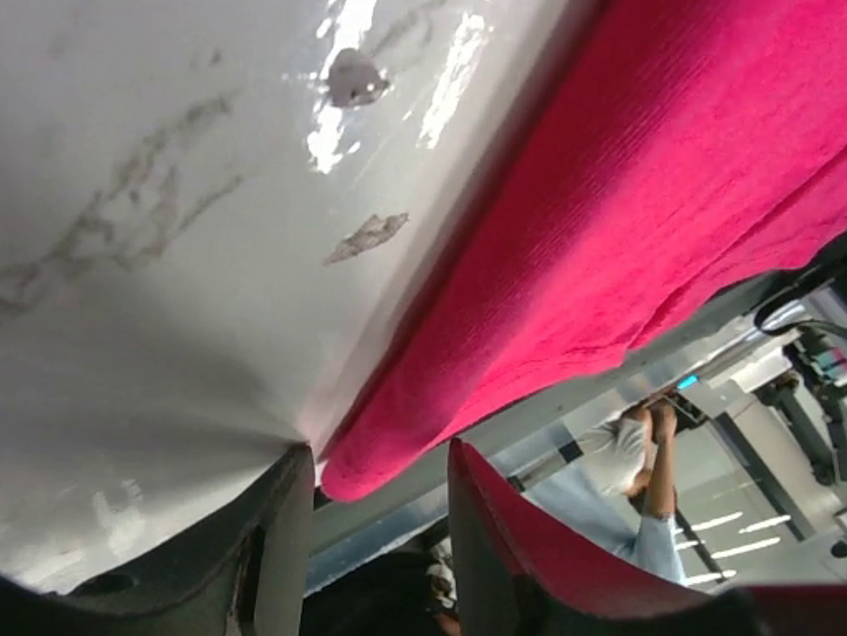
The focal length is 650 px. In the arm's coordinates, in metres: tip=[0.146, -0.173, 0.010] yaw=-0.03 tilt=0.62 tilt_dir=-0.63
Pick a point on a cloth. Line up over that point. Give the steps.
Cloth: at (720, 132)
Going straight down, the gripper lands at: (371, 450)
Gap right in the image ≈ 0.070 m
Gap up in the image ≈ 0.060 m
Image right, in the arm's axes = (cos(yaw), sin(yaw)) = (cos(-0.03), sin(-0.03)) = (1.000, -0.030)
Image up, in the arm's axes = (-sin(yaw), cos(yaw)) = (0.030, 1.000)
Move = gap right × image right + gap up × image up = 0.070 × (1.000, -0.030) + 0.060 × (0.030, 1.000) = (0.072, 0.058) m
New position = tip + move = (0.146, -0.173) + (0.072, 0.058) = (0.218, -0.115) m
Distance to move = √(0.072² + 0.058²) = 0.092 m
Lined up to begin with (within 0.02 m)? 0.092 ≥ 0.02, so no
